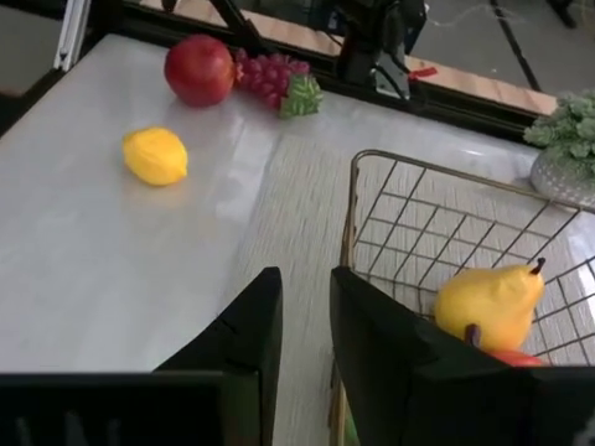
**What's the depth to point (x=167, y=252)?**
Depth: 354 millimetres.

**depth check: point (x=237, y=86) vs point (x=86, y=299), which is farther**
I'd go with point (x=237, y=86).

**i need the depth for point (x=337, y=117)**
Its depth is about 538 millimetres.

